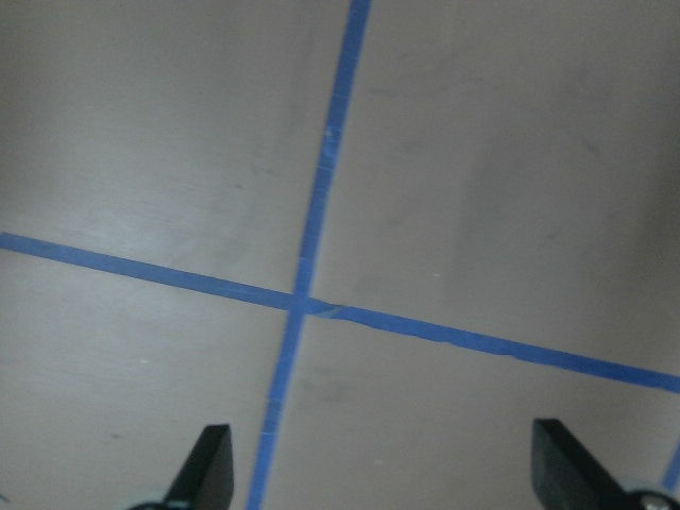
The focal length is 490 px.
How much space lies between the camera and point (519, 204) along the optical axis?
0.259 meters

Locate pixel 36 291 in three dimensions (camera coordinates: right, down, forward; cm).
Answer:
(-17.8, 2.1, 28.7)

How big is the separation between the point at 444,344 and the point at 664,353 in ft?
0.396

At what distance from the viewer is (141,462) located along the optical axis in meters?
0.310

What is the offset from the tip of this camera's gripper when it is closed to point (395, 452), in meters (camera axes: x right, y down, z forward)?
(0.020, 0.061, 0.137)

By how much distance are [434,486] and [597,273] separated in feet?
0.518

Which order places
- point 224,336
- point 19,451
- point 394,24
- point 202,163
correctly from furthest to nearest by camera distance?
point 19,451
point 224,336
point 202,163
point 394,24

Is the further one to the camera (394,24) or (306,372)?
(306,372)

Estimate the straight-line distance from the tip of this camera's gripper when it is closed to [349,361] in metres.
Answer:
0.126

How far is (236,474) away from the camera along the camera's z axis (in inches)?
12.10

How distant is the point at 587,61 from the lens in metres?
0.241

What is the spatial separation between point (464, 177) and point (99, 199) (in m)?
0.199

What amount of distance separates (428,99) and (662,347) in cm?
18.7

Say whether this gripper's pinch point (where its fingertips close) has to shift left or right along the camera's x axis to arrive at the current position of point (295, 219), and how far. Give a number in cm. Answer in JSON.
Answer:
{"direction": "left", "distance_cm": 3.7}

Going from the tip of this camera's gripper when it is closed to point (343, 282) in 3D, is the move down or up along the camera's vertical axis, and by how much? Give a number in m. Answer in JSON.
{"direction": "up", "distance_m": 0.043}

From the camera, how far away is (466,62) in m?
0.245

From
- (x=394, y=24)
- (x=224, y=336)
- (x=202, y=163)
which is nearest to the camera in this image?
(x=394, y=24)

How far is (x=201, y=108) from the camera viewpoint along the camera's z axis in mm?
258

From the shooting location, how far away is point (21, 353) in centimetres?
29.7

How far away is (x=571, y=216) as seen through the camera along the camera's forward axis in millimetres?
259

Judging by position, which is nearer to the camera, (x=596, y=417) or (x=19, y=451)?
(x=596, y=417)

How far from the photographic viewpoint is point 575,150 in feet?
0.823

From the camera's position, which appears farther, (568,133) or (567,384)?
(567,384)

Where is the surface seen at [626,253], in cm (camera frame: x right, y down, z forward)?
(15.0, -0.1, 26.1)

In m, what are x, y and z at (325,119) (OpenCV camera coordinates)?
(-0.009, -0.070, 0.255)

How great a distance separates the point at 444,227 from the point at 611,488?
0.168 meters

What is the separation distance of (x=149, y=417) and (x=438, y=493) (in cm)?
18.3
